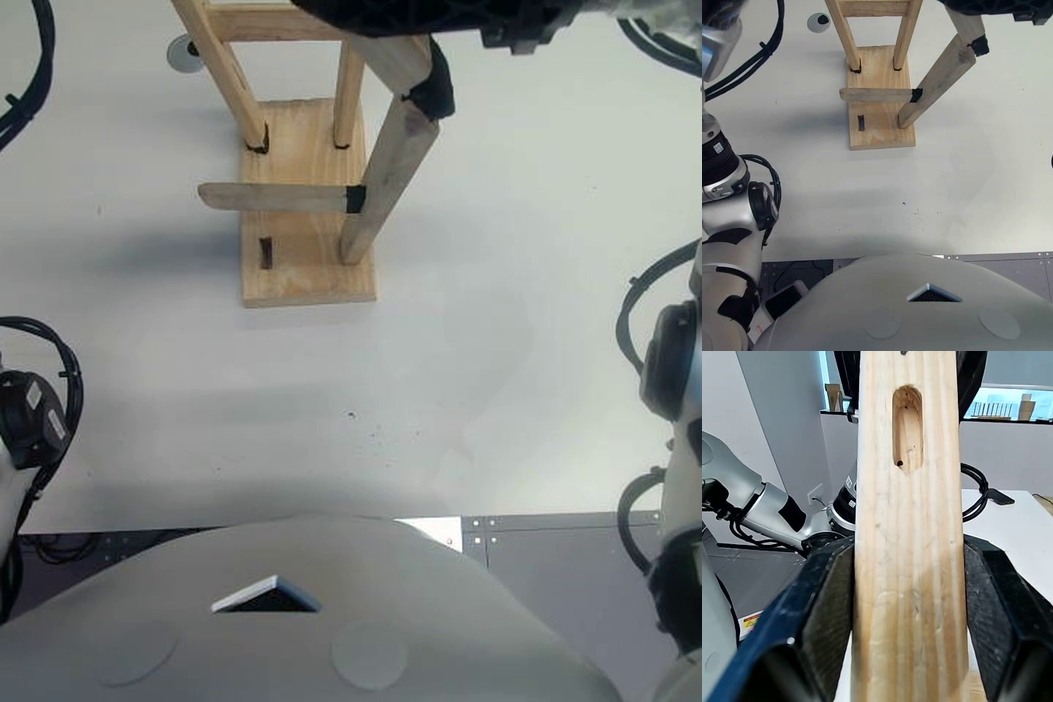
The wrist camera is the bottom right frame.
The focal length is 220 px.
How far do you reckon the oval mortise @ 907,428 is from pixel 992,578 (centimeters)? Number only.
6.9

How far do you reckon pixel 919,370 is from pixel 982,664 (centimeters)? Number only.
10.7

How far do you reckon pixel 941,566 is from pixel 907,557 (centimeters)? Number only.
1.2

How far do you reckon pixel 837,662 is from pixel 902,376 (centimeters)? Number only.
10.4

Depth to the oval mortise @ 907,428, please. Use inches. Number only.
3.7

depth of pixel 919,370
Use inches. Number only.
3.5

